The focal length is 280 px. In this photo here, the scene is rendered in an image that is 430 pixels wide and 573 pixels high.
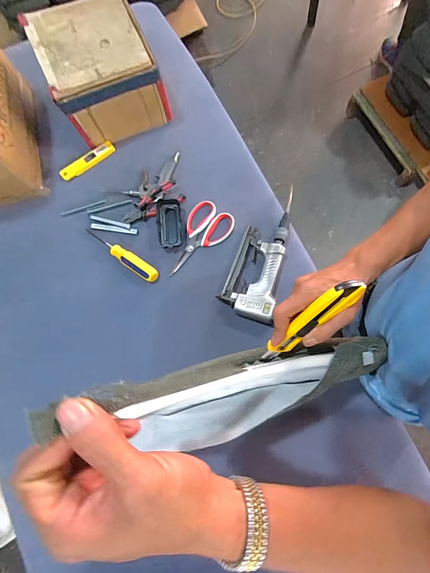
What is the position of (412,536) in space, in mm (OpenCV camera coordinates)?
(158, 201, 174)

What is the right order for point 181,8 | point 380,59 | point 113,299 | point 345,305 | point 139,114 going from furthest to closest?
1. point 181,8
2. point 380,59
3. point 139,114
4. point 113,299
5. point 345,305

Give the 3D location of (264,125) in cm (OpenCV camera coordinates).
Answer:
(31.5, -86.8, 168.3)

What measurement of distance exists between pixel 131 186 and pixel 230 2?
6.364 feet

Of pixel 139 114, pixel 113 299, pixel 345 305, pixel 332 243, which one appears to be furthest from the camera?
pixel 332 243

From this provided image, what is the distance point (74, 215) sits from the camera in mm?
721

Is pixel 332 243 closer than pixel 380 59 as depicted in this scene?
Yes

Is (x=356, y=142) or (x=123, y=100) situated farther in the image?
(x=356, y=142)

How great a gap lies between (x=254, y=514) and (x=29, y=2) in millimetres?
2178

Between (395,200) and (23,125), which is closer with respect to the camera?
(23,125)

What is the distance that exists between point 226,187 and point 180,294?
0.30m

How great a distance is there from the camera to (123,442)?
155 mm

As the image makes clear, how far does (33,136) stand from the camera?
77.7 centimetres

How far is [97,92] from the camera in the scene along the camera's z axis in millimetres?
664

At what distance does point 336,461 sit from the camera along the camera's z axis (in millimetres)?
488

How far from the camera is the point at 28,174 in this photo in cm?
70.7

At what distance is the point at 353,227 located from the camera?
143.9 centimetres

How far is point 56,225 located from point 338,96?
1774 mm

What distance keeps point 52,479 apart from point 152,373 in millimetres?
437

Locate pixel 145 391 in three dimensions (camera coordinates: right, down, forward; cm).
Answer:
(-4.6, 8.0, 20.5)

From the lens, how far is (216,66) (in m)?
1.78

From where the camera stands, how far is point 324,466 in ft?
1.59

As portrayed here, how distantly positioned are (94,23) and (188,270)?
53.2cm
